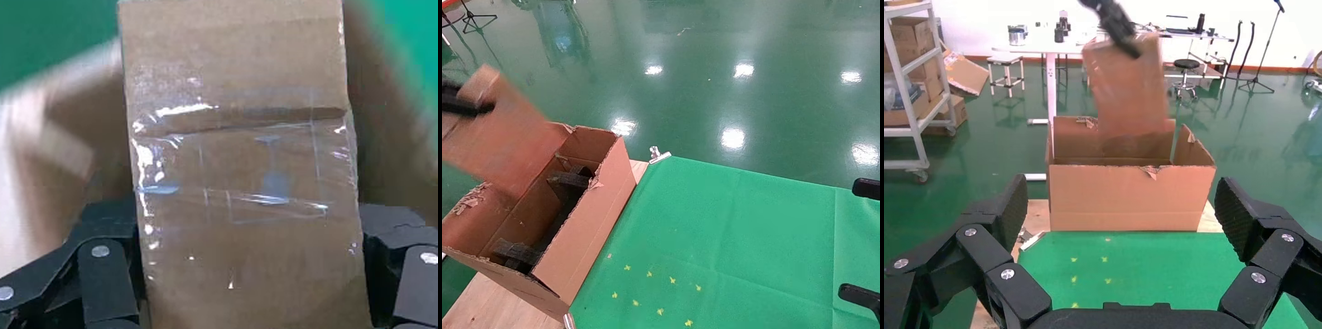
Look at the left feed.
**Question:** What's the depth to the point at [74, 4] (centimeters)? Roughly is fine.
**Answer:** Roughly 62 centimeters.

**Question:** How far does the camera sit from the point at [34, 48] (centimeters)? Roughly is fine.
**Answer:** Estimated at 62 centimeters.

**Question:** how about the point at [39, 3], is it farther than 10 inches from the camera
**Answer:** Yes.

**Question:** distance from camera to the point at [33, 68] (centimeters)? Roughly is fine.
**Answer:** It's about 62 centimeters away.

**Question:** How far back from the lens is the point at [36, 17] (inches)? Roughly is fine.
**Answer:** Close to 25 inches.

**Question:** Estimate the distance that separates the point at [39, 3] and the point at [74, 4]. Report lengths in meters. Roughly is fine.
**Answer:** I'd say 0.04 meters.

